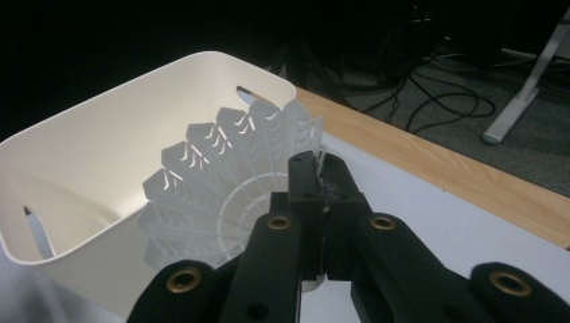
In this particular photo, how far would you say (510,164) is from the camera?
1.17 metres

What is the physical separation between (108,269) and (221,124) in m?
0.14

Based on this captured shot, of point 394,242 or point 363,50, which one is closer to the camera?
point 394,242

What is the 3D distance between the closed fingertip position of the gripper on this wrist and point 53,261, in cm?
17.4

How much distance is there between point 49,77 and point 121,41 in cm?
25.8

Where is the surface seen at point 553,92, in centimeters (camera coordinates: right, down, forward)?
(132.8, -34.0, 143.6)

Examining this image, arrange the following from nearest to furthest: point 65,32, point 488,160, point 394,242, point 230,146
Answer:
point 394,242 < point 230,146 < point 65,32 < point 488,160

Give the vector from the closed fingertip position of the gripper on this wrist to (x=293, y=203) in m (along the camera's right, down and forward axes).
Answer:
(-0.006, 0.005, -0.033)

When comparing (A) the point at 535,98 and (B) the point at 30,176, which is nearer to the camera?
(B) the point at 30,176

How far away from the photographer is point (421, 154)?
436 mm

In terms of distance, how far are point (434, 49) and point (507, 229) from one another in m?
1.84

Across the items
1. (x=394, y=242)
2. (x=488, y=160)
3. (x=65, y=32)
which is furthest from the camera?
(x=488, y=160)

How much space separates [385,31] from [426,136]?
0.52 metres

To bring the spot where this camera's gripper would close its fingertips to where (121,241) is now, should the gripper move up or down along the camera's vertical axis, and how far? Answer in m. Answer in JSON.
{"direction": "down", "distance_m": 0.050}

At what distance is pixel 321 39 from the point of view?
143.5 cm

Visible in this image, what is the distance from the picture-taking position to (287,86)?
0.30 meters

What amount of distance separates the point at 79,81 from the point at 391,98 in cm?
138.6

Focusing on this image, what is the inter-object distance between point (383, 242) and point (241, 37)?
146.3 centimetres

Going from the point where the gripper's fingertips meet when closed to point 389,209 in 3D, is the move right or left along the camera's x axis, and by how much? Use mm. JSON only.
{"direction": "right", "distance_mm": 117}

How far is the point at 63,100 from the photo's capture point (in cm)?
99.1

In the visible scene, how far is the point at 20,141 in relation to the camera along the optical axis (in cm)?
28.0

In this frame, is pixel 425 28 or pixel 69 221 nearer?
pixel 69 221

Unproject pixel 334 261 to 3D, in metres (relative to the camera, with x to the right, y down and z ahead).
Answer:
(0.013, 0.027, 0.079)

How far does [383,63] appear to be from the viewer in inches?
57.95

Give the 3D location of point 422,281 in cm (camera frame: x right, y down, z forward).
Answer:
(2.5, 2.2, 5.3)

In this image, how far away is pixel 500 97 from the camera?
4.772ft

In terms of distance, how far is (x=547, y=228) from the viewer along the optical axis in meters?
0.34
